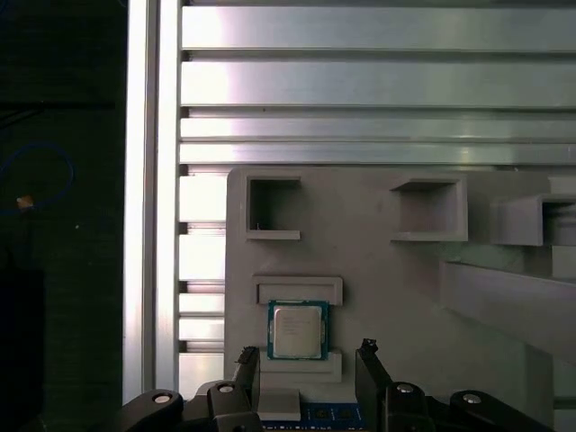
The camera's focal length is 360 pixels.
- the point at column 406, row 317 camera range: 235mm
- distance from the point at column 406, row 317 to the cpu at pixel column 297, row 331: 74mm
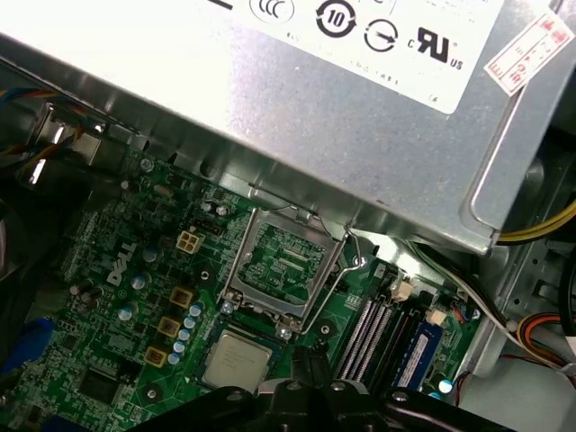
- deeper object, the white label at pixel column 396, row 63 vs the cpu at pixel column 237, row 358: the cpu
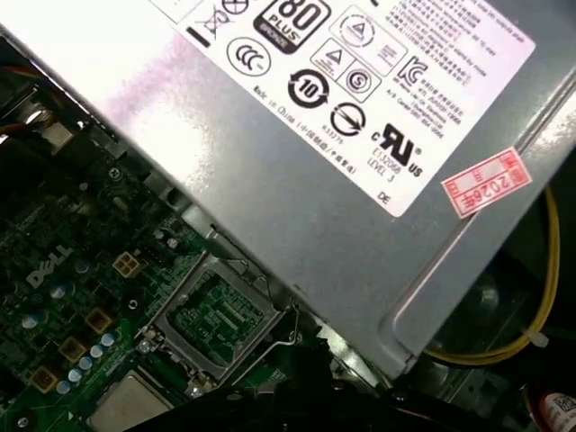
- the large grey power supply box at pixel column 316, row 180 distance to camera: 57mm
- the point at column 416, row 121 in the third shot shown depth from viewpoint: 60mm
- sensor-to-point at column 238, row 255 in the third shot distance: 199mm
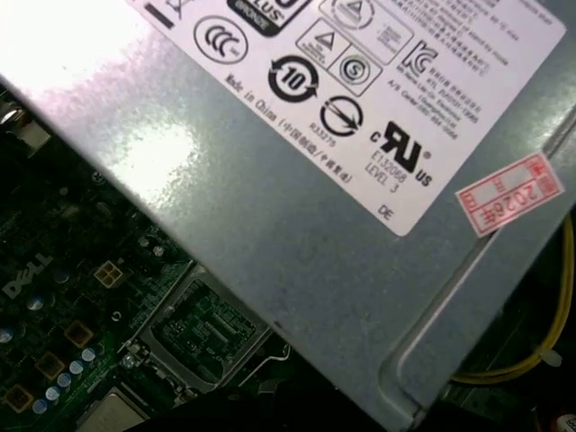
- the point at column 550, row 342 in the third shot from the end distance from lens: 181mm
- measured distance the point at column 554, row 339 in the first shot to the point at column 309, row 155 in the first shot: 167mm
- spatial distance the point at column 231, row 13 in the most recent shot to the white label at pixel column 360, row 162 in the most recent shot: 27mm
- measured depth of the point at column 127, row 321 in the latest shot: 175mm
